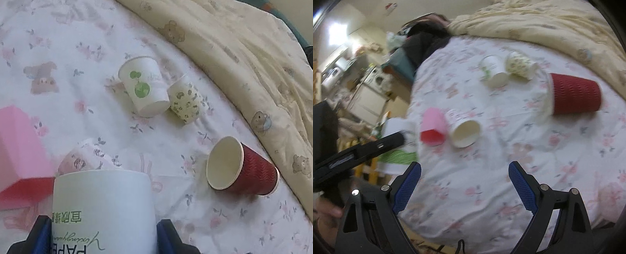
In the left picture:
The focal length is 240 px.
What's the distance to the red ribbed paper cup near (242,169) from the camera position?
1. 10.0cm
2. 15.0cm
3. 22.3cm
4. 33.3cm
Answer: 4
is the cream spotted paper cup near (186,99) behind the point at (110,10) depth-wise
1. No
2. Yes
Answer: 1
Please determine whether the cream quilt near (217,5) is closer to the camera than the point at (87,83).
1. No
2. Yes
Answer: 1
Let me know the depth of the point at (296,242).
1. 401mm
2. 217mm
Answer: 1
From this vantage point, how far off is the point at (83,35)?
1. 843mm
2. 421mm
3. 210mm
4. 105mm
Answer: 2
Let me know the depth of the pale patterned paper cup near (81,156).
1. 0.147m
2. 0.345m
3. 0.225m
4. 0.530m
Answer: 3
